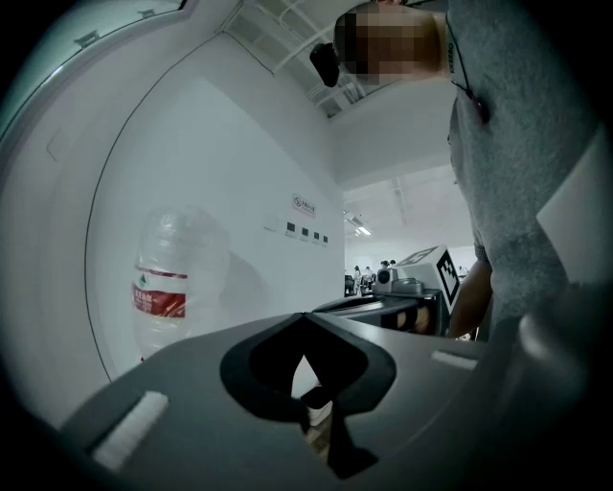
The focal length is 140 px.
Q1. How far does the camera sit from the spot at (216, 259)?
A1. 13.6 in.

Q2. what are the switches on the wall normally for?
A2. turning lights on and off

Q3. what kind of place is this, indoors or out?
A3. indoors, white-walled room

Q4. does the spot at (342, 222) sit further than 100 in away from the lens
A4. No.

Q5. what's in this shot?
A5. A fisheye view over a dark gripper, with a large clear plastic container with a red label on the left, a person in a grey top on the right, and a white wall behind.

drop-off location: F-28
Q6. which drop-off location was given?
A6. F-28

